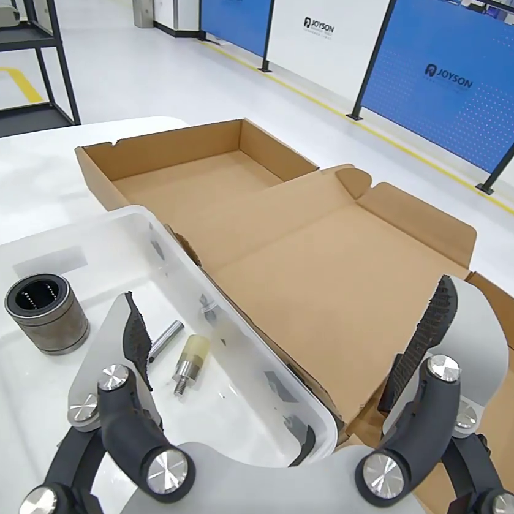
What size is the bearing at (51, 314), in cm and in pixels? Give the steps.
True size ≈ 8.1 cm
Edge pixels: (23, 279), (77, 347)
Apparent size = sqrt((77 - 23)^2 + (347 - 279)^2) = 87 px
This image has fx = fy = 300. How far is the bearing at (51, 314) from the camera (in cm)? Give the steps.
Depth = focal length * true size / apparent size = 300 * 8.1 / 87 = 27.9 cm
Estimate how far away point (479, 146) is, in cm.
217.4
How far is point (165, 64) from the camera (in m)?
2.813
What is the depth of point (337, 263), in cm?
38.0
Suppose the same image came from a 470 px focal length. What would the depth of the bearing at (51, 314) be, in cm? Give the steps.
Depth = focal length * true size / apparent size = 470 * 8.1 / 87 = 43.8 cm
